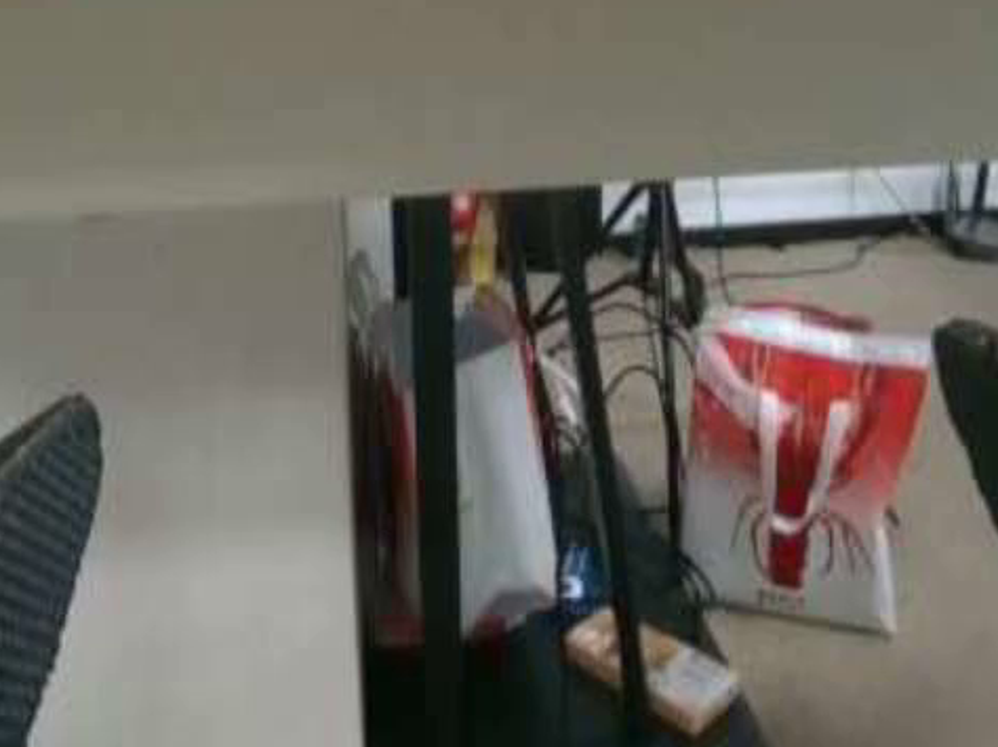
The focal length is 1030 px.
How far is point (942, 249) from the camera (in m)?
2.936
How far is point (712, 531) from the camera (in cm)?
141.6
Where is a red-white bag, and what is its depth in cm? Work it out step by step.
Position in the image: (807, 402)
Edges: (689, 450), (897, 476)
Span in the image = sqrt((897 - 689)^2 + (476 - 450)^2) = 210 px
True span: about 26.2 cm
Distance = focal length * true span / span in the image = 1030 * 26.2 / 210 = 128.5 cm
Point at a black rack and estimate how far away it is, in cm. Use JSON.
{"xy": [491, 739], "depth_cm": 109.4}
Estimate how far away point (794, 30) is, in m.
0.194
